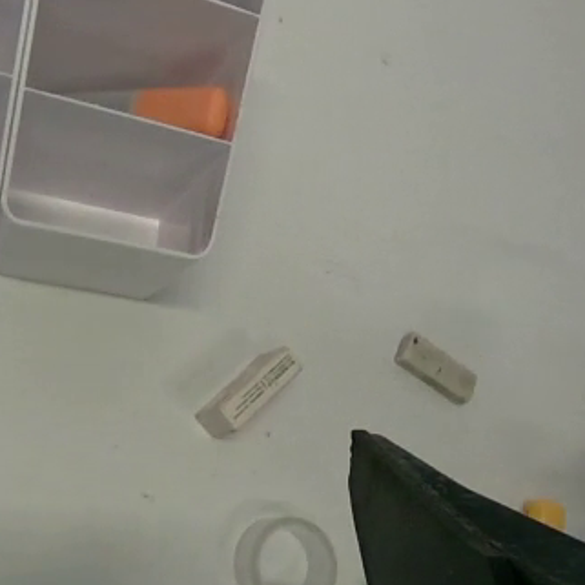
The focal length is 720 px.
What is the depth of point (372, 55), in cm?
48.5
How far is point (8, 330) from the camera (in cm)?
35.0
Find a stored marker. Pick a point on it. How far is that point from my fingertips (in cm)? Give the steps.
Where the fingertips would meet: at (158, 443), depth: about 14.9 cm
Stored marker: at (179, 106), depth: about 31.6 cm
Forward = object depth - fingertip depth = 31.6 - 14.9 = 16.7 cm
Right of the fingertips: about 0.2 cm
Down from the fingertips: about -13.0 cm
Distance = sqrt(forward^2 + right^2 + down^2) = sqrt(16.7^2 + 0.2^2 + (-13.0)^2) = 21.2 cm
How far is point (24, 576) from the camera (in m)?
0.33
